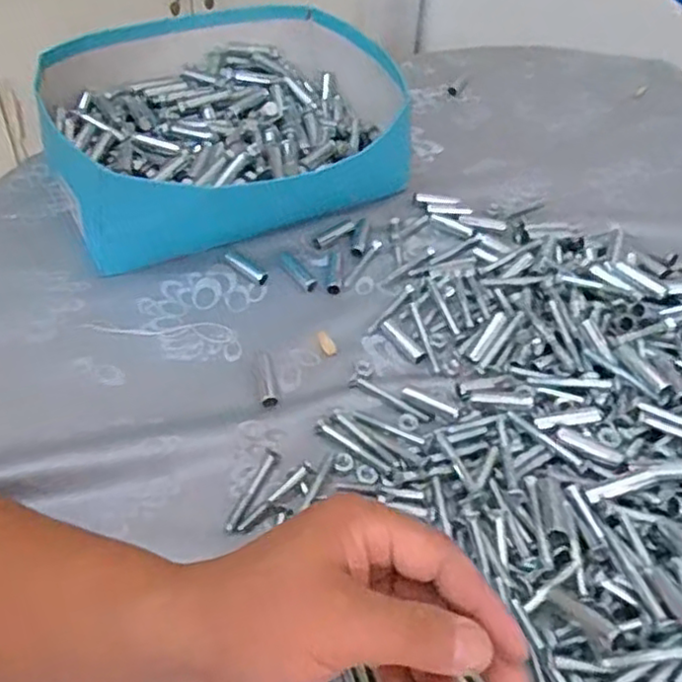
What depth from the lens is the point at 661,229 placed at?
23.86 inches

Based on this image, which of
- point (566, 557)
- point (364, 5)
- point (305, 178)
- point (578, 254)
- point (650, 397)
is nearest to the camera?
point (566, 557)

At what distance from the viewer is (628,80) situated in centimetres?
76.8

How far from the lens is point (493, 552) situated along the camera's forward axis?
397 mm

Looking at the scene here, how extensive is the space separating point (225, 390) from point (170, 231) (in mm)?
135

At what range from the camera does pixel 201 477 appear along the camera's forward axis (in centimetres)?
41.8

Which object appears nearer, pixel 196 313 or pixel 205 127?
pixel 196 313

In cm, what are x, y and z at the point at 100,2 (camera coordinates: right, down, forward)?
(-40.4, -56.8, 109.5)

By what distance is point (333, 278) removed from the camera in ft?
1.744

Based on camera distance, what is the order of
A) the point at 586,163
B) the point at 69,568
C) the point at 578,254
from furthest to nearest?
the point at 586,163 → the point at 578,254 → the point at 69,568

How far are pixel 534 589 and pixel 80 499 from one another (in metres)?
0.255

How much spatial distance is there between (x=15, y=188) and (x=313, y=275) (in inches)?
10.78

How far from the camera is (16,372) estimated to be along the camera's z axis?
1.491 ft

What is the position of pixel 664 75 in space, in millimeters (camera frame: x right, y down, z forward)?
(358, -296, 775)

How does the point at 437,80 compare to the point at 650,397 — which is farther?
the point at 437,80

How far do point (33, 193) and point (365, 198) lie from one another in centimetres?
28.5

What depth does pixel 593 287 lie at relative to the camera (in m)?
0.514

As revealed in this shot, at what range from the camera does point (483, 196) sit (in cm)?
62.8

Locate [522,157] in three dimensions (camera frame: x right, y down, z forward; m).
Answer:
(0.175, -0.179, 0.674)

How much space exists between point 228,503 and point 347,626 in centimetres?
15.8

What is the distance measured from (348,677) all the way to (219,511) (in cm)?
11.4

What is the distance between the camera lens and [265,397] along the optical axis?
0.455m

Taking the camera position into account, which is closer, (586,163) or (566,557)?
(566,557)
